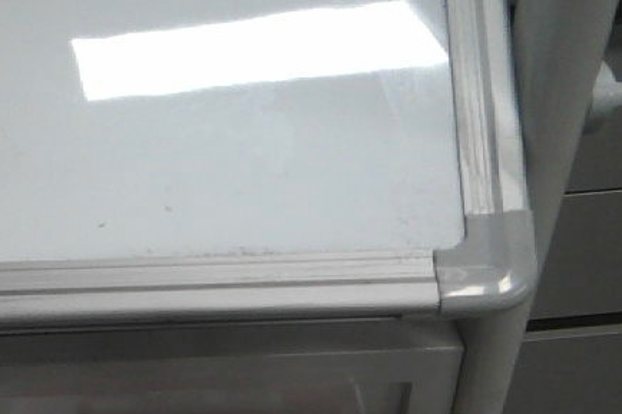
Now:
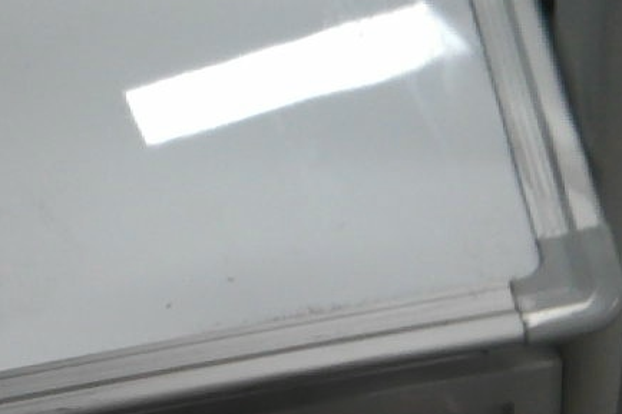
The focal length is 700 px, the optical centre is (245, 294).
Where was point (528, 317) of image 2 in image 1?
[445, 287]
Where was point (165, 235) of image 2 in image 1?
[108, 155]
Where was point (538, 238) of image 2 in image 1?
[465, 214]
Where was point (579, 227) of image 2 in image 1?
[505, 208]
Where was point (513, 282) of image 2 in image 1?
[436, 253]
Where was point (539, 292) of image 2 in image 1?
[459, 266]
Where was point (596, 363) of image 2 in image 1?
[495, 351]
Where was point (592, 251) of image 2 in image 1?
[513, 233]
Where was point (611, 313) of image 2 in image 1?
[519, 294]
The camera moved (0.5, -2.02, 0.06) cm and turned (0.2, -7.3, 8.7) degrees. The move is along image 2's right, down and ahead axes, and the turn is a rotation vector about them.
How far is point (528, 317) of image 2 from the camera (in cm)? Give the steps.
In image 1: (445, 287)
Lens distortion: small
Corrected for the turn = (445, 287) rotated by (-0.2, 7.3, -8.7) degrees = (542, 251)
Parallax in y = 251 - 317 = -66 px
Pixels from centre = 251 - 294 = -43 px
Depth = (focal length * move down - pixels from centre * move ahead) / parallax = (700 * (-2.02) - (-43) * 0.06) / (-66) = (-1414 - (-2.58)) / (-66) = -1411.42 / (-66) = 21.4 cm
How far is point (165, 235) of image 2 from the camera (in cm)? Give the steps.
In image 1: (108, 155)
Lens distortion: small
Corrected for the turn = (108, 155) rotated by (-0.2, 7.3, -8.7) degrees = (180, 175)
Parallax in y = 175 - 235 = -60 px
Pixels from centre = 175 - 294 = -119 px
Depth = (focal length * move down - pixels from centre * move ahead) / parallax = (700 * (-2.02) - (-119) * 0.06) / (-60) = (-1414 - (-7.14)) / (-60) = -1406.86 / (-60) = 23.4 cm
